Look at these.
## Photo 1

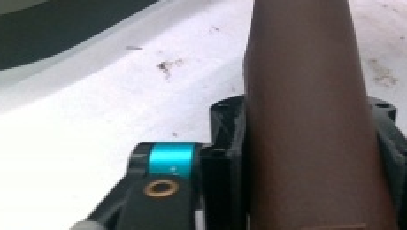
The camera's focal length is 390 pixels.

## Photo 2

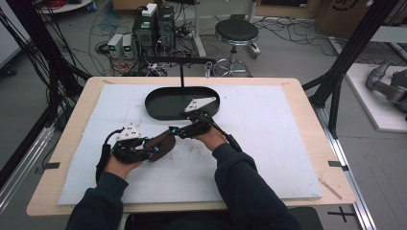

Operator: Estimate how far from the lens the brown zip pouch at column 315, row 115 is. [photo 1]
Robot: around 3.4 inches
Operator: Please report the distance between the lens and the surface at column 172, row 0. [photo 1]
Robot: around 9.5 inches
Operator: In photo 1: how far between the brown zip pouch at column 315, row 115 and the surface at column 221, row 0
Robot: around 6.7 inches
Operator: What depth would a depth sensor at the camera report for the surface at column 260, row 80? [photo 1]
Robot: around 3.9 inches
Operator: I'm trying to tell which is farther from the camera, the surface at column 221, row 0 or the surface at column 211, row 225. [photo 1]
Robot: the surface at column 221, row 0
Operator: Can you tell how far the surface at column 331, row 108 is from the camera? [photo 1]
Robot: around 3.4 inches
